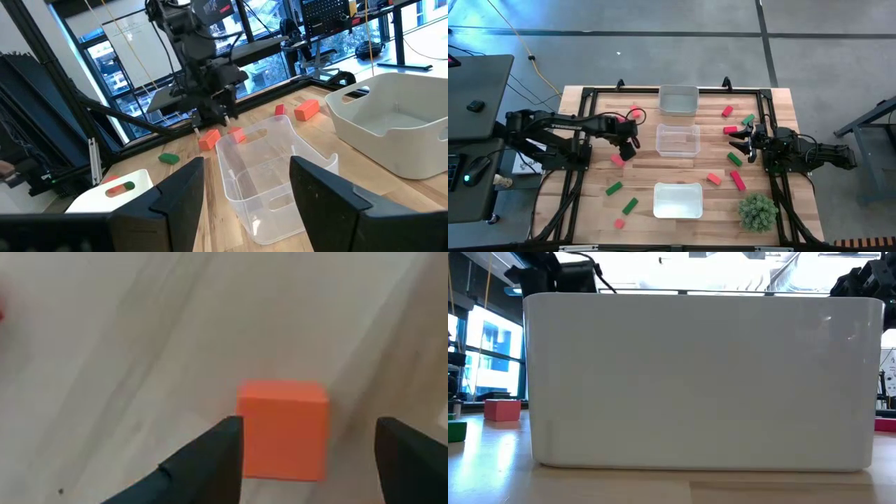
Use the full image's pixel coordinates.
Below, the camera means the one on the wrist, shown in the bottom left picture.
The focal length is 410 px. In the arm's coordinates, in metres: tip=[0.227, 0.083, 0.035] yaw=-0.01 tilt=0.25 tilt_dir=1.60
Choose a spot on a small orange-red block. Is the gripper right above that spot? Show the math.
Small orange-red block: at (283, 430)
Going straight down, the gripper lands at: (312, 420)
Offset right in the picture: about -0.009 m
Offset up in the picture: about -0.003 m
Picture right, in the arm's axes = (cos(yaw), sin(yaw)) = (cos(-0.01), sin(-0.01)) = (1.000, -0.010)
Picture up, in the arm's axes = (-sin(yaw), cos(yaw)) = (0.010, 1.000)
Move = offset right * picture right + offset up * picture up = -0.009 * (1.000, -0.010) + (-0.003) * (0.010, 1.000) = (-0.009, -0.003) m
Goal = tip + move = (0.227, 0.083) + (-0.009, -0.003) = (0.218, 0.080) m
Distance to move = sqrt((-0.009)^2 + (-0.003)^2) = 0.009 m
Lined up (within 0.02 m)? 0.009 < 0.02, so yes
